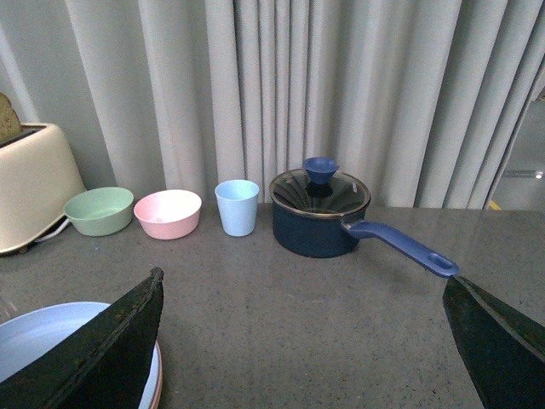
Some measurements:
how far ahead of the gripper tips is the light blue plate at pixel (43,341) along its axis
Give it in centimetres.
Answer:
17.9 centimetres.
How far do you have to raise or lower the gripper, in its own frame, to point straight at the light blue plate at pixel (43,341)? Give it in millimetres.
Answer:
Down 254 millimetres.
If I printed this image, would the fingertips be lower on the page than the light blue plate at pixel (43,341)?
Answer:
No.
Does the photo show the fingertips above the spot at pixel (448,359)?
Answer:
Yes.
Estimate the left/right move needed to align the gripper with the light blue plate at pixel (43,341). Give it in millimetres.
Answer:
Left 271 millimetres.
